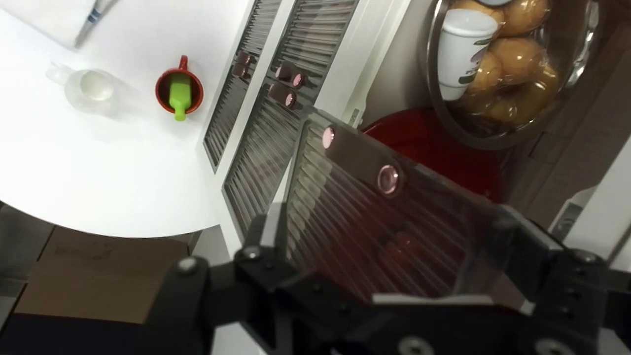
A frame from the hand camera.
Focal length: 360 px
distance camera the bowl located at (453, 155)
(Unit: centimeters)
Answer: 41.9 cm
